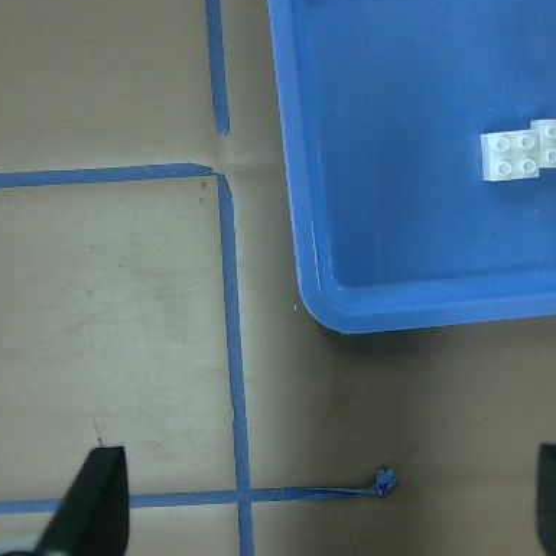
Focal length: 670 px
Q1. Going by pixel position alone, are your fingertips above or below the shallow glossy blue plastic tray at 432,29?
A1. Below

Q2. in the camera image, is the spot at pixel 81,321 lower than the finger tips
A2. No

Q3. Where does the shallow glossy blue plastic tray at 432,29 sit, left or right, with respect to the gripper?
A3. Right

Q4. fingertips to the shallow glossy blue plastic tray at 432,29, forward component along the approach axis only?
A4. Approximately 31.6 cm

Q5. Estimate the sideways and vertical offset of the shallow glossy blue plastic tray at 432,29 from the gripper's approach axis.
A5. Right by 8.7 cm, up by 14.7 cm

